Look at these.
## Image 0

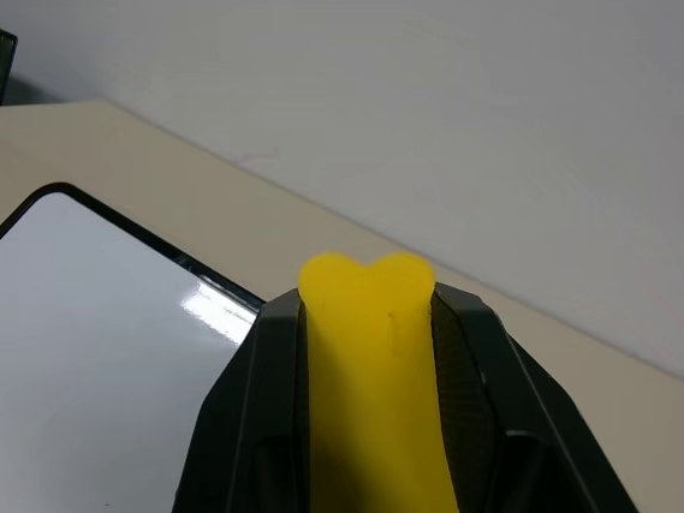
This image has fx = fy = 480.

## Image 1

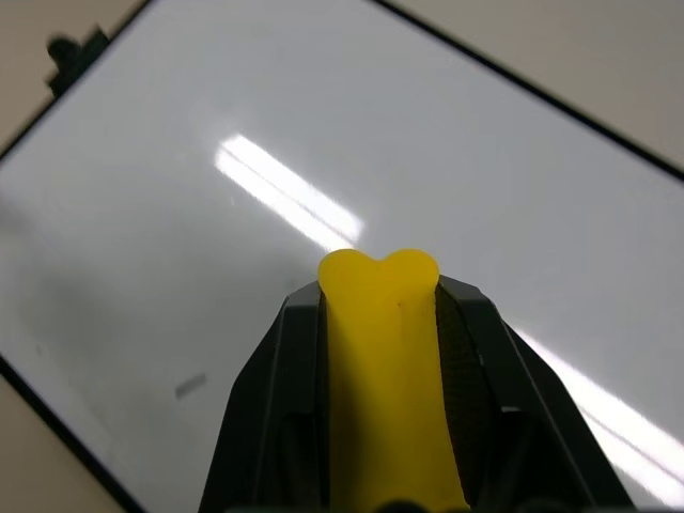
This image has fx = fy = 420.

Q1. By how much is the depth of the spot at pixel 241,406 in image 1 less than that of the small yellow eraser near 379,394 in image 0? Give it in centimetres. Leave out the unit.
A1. 2.2

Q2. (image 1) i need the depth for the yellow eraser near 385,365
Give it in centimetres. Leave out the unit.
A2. 8.6

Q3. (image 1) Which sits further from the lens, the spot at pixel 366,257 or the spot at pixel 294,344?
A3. spot at pixel 366,257

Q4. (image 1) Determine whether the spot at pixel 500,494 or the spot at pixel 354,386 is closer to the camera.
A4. spot at pixel 500,494

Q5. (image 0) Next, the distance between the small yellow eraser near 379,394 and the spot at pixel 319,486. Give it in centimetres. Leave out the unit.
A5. 1.9

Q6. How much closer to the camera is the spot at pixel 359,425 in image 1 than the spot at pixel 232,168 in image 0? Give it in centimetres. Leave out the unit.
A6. 62.2

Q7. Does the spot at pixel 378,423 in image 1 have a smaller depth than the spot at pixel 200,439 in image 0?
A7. no

